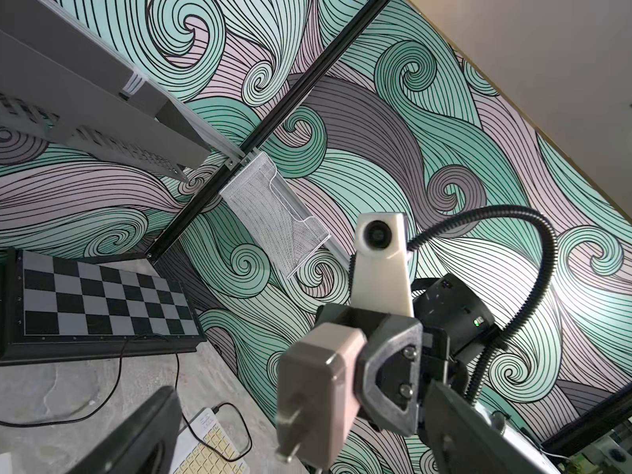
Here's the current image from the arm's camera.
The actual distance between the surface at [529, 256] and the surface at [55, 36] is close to 92.4 cm.
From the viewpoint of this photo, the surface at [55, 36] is 26.3 cm away.
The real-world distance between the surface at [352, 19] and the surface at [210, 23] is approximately 41.4 cm.
